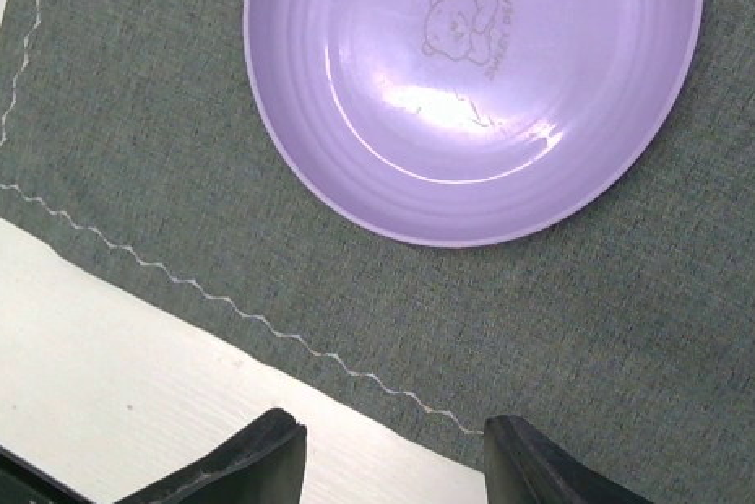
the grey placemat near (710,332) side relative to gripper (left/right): Right.
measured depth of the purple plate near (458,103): 30.0 cm.
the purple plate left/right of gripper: Right.
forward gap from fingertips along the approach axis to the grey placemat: 11.1 cm.
